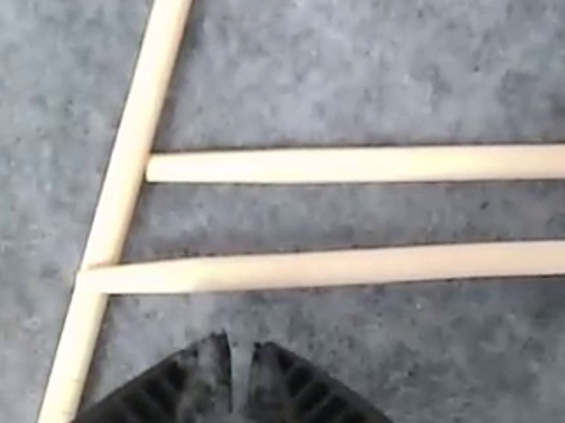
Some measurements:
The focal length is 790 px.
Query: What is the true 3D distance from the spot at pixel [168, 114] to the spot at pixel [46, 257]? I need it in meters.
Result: Estimated: 0.031 meters.
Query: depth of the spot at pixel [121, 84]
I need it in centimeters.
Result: About 13.0 centimeters.
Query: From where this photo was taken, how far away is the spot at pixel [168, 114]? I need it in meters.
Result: Approximately 0.131 meters.
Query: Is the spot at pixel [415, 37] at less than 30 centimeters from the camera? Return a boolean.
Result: true
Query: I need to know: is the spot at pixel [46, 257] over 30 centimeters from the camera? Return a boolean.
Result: false
